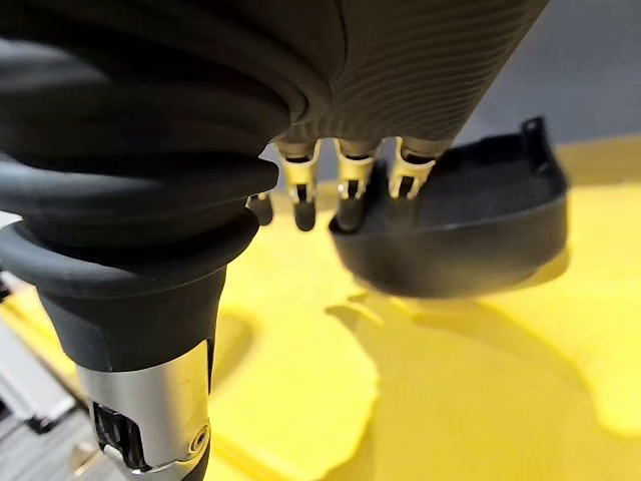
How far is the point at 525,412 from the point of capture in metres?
0.12

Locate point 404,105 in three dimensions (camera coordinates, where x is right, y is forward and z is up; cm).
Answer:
(2.4, 7.8, 3.8)

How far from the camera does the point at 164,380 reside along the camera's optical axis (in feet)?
0.22

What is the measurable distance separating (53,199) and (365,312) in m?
0.18

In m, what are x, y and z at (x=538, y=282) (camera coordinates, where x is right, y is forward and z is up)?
(0.134, 0.180, -0.017)

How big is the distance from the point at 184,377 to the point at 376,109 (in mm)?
81

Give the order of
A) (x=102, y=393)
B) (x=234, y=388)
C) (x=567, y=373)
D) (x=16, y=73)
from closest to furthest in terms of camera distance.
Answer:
(x=16, y=73), (x=102, y=393), (x=567, y=373), (x=234, y=388)

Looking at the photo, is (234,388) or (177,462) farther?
(234,388)

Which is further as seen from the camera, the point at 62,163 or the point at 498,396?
the point at 498,396

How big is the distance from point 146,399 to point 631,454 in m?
0.15

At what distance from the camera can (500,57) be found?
0.06 m

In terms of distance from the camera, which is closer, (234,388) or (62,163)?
(62,163)

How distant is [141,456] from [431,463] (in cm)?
10.2

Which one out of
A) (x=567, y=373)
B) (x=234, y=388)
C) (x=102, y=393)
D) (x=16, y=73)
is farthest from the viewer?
(x=234, y=388)

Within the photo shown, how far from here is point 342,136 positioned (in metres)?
0.09

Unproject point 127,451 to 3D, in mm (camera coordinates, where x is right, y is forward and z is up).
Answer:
(-43, 70, -46)

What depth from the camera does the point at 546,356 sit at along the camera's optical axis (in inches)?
5.40

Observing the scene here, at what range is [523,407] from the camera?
0.400 ft

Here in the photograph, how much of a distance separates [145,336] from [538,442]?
0.448 feet

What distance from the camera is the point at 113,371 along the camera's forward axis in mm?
62

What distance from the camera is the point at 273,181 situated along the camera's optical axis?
65 millimetres

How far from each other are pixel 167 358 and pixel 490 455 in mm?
120

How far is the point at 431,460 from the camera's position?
11.7cm
